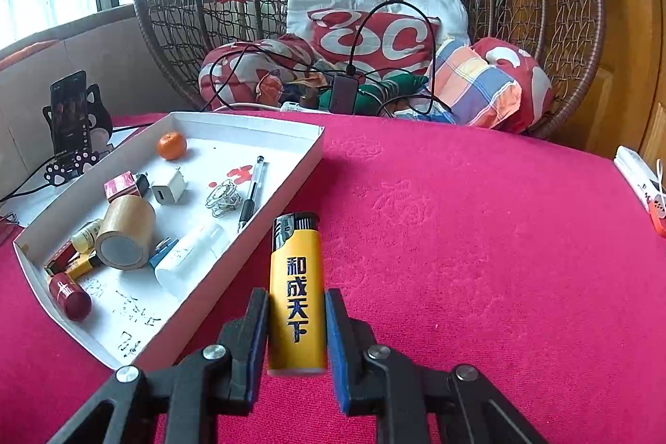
**To look directly at the shallow white cardboard tray at column 136, row 324, should a person facing the camera head-on turn left or right?
(A) right (B) left**
A

**Which side edge, right or left, would the shallow white cardboard tray at column 136, row 324 leave the frame through if it took the shortest horizontal path out?
(A) left (B) right**
A

